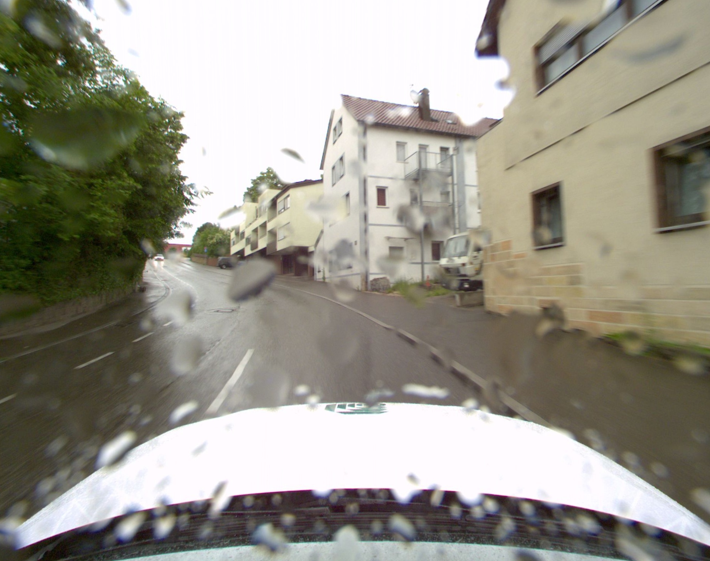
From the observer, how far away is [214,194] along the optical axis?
15592 mm

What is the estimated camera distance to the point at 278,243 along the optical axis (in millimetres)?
37957

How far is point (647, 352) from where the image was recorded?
17.6ft

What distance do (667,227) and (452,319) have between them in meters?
4.98

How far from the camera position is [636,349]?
18.3 feet

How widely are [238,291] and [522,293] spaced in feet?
52.9

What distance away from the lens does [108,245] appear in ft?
43.0

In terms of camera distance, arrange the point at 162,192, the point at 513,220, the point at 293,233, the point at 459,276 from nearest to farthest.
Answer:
the point at 513,220, the point at 459,276, the point at 162,192, the point at 293,233

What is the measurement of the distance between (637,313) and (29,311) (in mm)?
12903

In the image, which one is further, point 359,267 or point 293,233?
point 293,233

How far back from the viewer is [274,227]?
3954 centimetres

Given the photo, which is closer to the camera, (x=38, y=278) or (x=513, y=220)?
(x=513, y=220)

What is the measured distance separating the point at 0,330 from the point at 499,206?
469 inches

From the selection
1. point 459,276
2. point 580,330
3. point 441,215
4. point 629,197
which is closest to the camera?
point 629,197

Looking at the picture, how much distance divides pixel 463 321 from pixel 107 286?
13191 millimetres

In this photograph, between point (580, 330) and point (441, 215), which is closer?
point (580, 330)

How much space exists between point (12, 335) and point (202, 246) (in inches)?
2753

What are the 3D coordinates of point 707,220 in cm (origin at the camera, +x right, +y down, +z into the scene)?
(464, -78, 495)

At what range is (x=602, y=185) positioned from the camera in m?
6.33

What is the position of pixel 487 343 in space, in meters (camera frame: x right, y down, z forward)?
(2.35, 1.09, 6.78)

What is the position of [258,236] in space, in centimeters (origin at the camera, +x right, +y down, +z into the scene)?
(-1205, -546, 4604)

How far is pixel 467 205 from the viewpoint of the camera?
21591 millimetres

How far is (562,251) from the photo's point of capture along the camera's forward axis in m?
7.24
